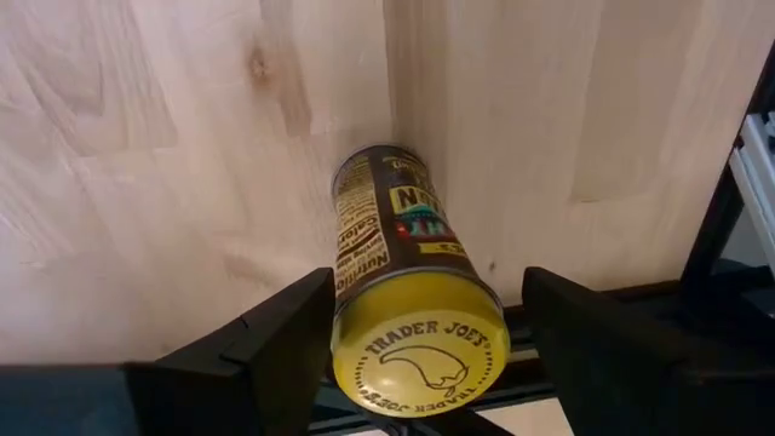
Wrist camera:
**To grasp the yellow lid, what opening width is needed? In m, please. Just the number.**
0.045

